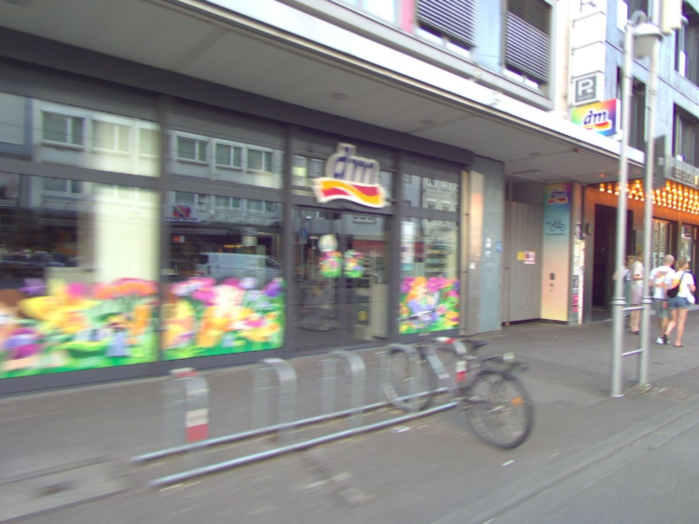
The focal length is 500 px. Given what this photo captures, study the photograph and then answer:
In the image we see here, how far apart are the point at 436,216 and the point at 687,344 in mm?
5741

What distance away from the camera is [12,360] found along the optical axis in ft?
16.5

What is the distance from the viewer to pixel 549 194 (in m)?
12.5

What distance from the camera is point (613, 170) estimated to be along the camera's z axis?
11025 millimetres

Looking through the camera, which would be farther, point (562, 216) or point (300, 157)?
point (562, 216)

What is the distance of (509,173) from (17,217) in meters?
12.5

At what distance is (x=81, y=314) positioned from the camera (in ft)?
17.8

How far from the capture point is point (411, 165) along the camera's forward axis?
27.5 ft

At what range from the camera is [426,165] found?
8.64 metres

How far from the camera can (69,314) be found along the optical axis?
5.35 m

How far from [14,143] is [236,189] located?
12.1 ft

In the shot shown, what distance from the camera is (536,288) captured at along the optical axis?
12.4 metres

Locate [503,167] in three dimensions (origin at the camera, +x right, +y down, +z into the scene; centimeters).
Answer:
(351, -207, 1117)

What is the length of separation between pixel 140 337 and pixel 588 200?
35.8 ft

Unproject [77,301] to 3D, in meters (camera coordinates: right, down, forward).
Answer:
(-2.88, 0.40, 5.41)

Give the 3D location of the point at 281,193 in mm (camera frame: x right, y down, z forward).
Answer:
(-915, -900, 6830)

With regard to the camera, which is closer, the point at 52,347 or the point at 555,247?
the point at 52,347

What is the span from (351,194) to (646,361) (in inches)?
209

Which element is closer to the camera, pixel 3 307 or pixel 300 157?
pixel 3 307

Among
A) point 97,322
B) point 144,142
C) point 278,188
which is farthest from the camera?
point 278,188

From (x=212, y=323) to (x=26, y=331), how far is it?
193cm

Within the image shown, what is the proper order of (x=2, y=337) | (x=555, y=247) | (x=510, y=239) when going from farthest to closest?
(x=555, y=247) > (x=510, y=239) > (x=2, y=337)

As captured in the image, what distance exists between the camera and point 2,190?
13.3m
